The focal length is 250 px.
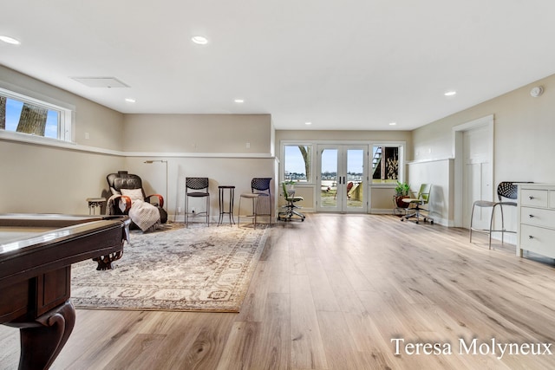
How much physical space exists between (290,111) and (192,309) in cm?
433

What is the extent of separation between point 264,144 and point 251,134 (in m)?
0.35

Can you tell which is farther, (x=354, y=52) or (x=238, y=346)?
(x=354, y=52)

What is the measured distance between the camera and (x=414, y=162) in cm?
670

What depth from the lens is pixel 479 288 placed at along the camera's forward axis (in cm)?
213

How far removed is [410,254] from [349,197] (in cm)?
426

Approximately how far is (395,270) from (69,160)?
16.7 ft

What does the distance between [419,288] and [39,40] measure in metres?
4.43

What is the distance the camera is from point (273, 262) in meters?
2.80

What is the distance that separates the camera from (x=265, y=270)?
2523mm

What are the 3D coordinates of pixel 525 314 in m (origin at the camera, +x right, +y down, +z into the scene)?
(1.73, 0.90, 1.73)

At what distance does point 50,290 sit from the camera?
2.92 feet

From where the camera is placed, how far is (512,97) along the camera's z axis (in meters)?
3.83

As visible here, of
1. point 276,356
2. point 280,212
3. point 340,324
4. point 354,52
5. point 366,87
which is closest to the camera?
point 276,356

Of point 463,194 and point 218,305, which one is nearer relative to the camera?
point 218,305

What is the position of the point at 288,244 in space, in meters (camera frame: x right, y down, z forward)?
(0.16, 0.87, 3.60)

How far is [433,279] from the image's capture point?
2330 millimetres

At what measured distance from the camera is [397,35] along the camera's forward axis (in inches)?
94.4

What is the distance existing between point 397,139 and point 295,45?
564 centimetres

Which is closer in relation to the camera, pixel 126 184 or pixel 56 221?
pixel 56 221

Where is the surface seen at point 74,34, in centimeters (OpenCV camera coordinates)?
(-202, -150, 246)

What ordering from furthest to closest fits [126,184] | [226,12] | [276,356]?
[126,184]
[226,12]
[276,356]

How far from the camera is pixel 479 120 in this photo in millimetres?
4484
